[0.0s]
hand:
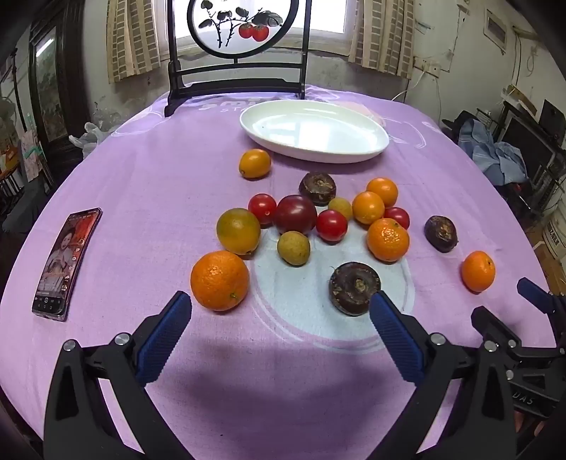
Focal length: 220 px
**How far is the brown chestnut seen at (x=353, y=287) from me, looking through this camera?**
0.156 m.

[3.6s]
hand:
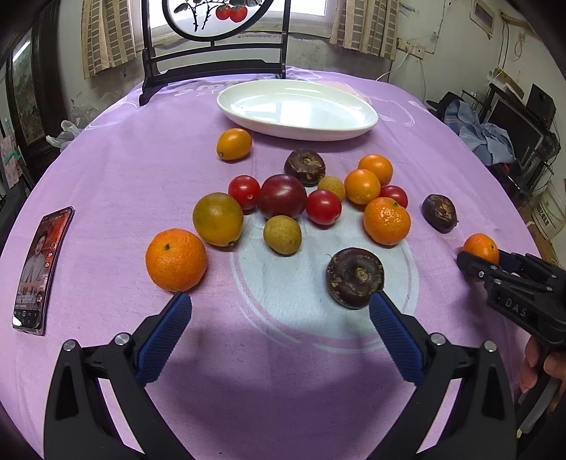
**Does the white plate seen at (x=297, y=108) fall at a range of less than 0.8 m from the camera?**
Yep.

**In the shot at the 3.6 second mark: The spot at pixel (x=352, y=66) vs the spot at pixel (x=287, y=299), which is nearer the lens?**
The spot at pixel (x=287, y=299).

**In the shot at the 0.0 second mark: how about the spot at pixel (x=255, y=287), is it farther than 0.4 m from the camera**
Nope.

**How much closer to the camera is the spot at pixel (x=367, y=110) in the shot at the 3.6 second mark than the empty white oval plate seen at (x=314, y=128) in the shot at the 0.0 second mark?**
0.061 m.

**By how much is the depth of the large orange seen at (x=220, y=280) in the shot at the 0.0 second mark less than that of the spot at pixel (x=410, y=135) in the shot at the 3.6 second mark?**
0.182 m.

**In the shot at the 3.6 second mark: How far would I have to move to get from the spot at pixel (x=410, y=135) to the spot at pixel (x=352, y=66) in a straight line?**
0.921 m.

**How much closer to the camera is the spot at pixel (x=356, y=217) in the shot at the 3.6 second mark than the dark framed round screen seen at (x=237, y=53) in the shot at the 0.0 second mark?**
0.199 m.

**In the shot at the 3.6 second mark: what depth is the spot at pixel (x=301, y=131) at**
0.227 m.

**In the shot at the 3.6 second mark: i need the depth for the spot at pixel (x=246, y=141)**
0.221 m.

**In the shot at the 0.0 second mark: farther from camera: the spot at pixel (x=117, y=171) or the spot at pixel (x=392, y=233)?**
The spot at pixel (x=117, y=171).

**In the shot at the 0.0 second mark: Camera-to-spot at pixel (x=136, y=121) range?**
0.402 m.

